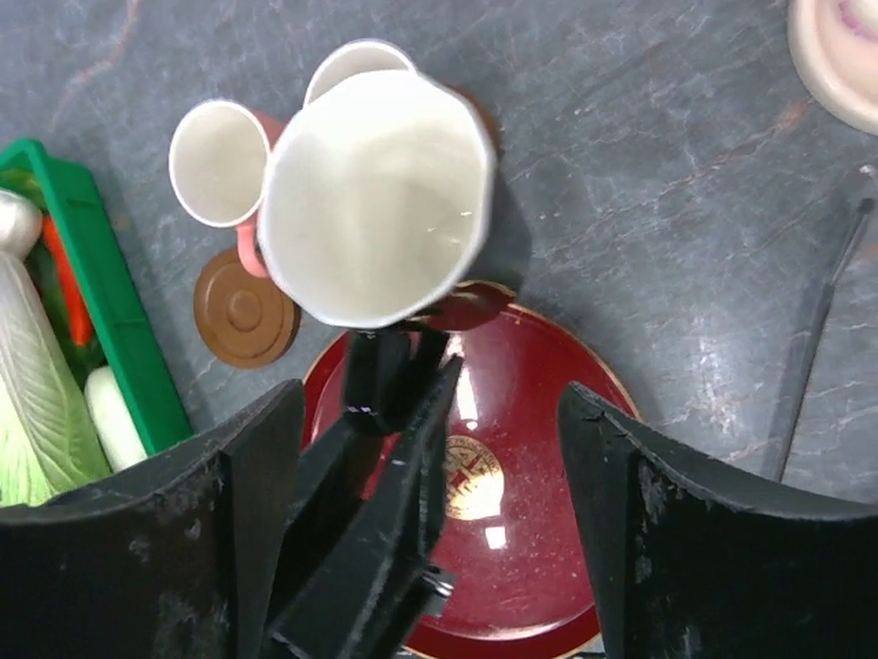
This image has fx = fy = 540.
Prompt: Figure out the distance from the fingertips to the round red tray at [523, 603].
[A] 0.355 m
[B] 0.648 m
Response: [A]

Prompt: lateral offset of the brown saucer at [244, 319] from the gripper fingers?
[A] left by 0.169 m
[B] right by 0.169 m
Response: [A]

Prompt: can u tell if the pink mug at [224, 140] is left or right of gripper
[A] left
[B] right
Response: [A]

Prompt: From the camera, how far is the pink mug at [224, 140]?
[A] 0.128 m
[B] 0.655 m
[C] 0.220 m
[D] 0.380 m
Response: [D]

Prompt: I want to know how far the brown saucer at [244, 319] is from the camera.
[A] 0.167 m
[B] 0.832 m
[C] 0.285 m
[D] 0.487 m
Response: [D]

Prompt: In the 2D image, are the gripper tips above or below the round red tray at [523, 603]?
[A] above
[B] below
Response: [A]

